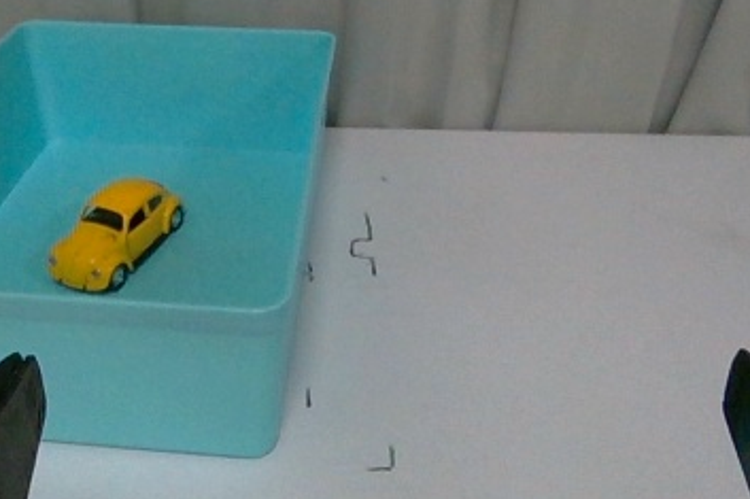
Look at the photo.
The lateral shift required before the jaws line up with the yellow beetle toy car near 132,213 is 10.5 centimetres left.
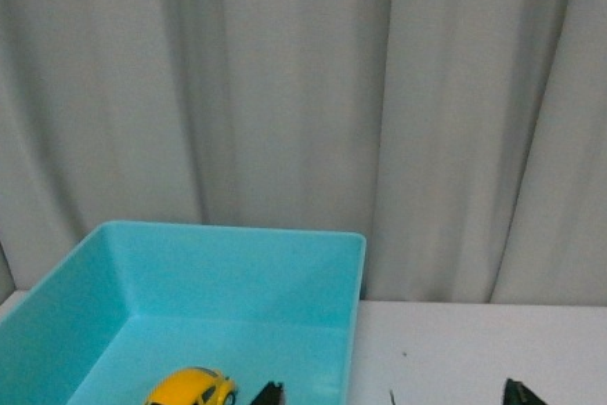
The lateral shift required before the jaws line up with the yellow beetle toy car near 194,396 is 11.0 centimetres left.
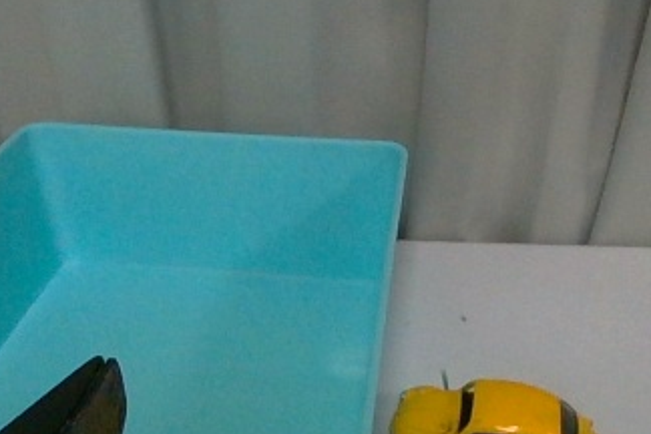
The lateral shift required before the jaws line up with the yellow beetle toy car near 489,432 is 5.2 centimetres right.
